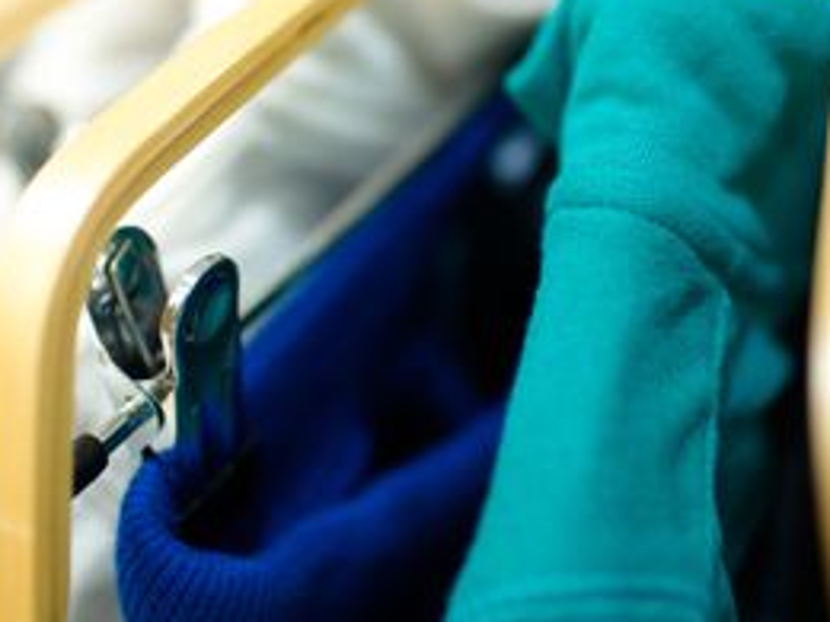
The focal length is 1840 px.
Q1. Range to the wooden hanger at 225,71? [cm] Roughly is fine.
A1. It's 45 cm away.

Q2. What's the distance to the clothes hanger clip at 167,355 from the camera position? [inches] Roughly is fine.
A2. Close to 17 in.

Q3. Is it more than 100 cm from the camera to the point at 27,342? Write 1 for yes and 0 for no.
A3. 0

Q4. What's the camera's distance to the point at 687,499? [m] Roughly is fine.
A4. Approximately 0.39 m.

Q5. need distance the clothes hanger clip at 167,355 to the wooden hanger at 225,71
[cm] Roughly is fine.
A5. approx 7 cm

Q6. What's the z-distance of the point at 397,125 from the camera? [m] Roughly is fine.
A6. That's 0.55 m.

